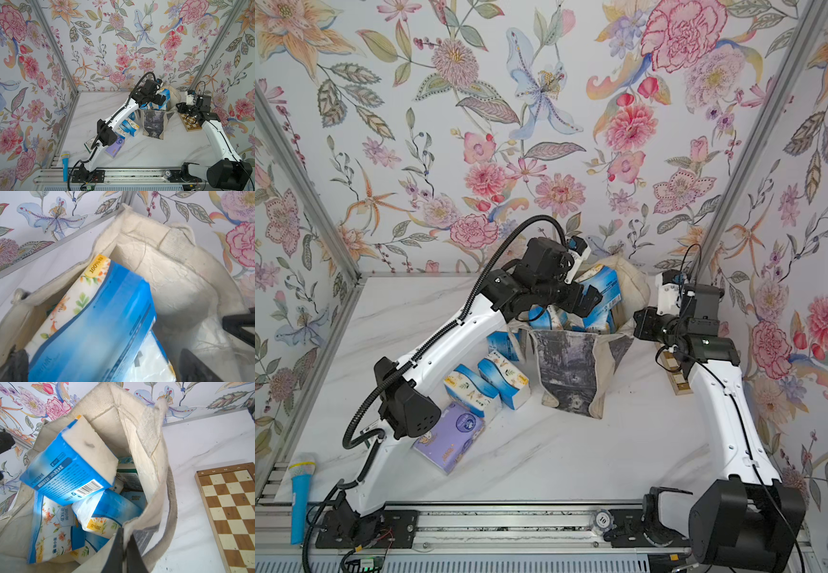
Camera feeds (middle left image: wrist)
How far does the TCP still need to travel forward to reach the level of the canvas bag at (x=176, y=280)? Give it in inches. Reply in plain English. Measured along the approach axis, the fingertips are short of the canvas bag at (x=176, y=280) by 4.6 in.
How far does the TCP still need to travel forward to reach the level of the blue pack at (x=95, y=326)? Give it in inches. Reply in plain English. Measured along the approach axis, the fingertips are short of the blue pack at (x=95, y=326) by 1.8 in.
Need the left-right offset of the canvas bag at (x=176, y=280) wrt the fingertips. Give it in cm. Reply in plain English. Lining my fingers up with the canvas bag at (x=176, y=280) takes a sideways move of 9.2 cm to the right.
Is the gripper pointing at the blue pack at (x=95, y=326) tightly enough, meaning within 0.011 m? No
